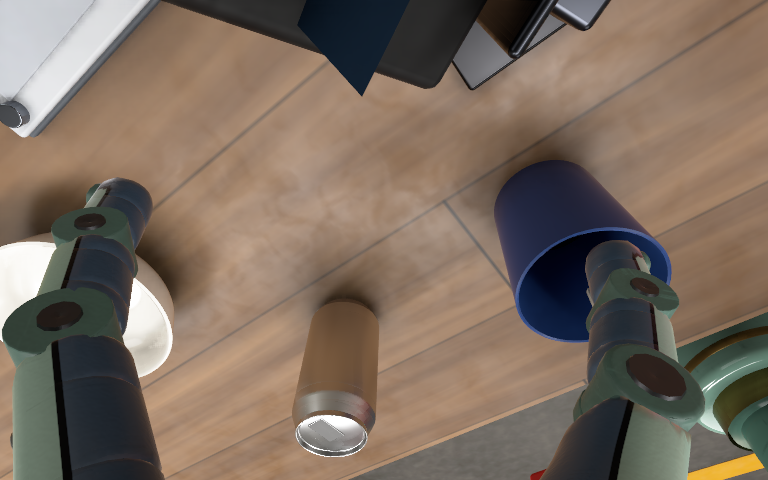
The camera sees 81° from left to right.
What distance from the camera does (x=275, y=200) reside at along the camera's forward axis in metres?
0.350

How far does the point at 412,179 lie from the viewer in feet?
1.108

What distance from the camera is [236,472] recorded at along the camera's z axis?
57.4cm

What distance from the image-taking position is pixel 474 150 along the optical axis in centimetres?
32.4

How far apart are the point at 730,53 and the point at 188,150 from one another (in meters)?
0.367

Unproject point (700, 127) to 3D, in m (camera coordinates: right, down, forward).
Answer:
(0.218, -0.078, 0.311)

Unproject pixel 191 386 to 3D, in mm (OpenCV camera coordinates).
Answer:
(-204, 155, 479)

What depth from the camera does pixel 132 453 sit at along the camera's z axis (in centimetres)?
4.5

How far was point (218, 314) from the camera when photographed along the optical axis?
1.376 feet

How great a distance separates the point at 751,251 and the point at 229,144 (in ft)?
1.380

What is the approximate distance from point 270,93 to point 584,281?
256 millimetres

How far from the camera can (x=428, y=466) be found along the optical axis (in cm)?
216.3

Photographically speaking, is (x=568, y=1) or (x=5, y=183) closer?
(x=568, y=1)

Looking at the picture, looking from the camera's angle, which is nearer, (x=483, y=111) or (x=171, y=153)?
(x=483, y=111)

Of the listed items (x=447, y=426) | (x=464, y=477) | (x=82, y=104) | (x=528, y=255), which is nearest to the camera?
(x=528, y=255)

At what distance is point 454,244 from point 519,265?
0.349ft

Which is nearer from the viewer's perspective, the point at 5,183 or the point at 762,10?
the point at 762,10

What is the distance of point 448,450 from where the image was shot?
2084mm

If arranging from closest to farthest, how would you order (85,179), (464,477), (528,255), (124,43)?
1. (528,255)
2. (124,43)
3. (85,179)
4. (464,477)

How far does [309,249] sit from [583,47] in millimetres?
245

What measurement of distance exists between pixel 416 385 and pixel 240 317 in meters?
0.192

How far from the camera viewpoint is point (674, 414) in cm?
5.5

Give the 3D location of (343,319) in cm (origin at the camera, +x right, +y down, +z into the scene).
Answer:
(-3.4, 6.6, 37.3)
